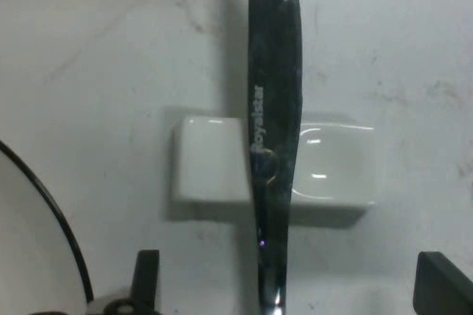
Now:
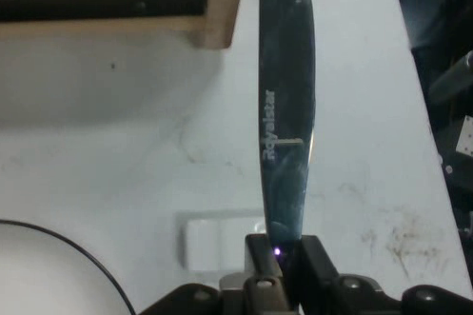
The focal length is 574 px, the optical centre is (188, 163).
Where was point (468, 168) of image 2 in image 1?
out of view
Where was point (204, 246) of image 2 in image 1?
[209, 159]
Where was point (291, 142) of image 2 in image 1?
moved
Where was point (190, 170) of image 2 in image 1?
[196, 43]
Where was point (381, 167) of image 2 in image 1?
out of view
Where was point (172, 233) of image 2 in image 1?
[158, 139]
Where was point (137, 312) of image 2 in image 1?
[91, 258]
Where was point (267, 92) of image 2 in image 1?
moved
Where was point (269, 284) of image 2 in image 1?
on the gripper
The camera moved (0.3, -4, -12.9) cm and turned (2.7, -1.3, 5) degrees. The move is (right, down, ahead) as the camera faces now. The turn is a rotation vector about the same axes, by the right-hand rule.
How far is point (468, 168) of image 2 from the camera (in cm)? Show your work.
Same point in image 1: out of view, so can't triangulate
Depth ≈ 59.4 cm
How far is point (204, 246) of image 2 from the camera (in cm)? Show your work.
Same point in image 1: (209, 159)
Lens distortion: small
Corrected for the turn = (209, 159) rotated by (-2.7, 1.3, -5) degrees = (223, 184)
Disparity in y = 184 - 246 = -62 px
Pixels from centre = 184 - 163 = 21 px
Depth = (focal length * move down - pixels from centre * move ahead) / disparity = (574 * (-4) - 21 * (-12.9)) / (-62) = (-2296 - (-270.9)) / (-62) = -2025.1 / (-62) = 32.7 cm
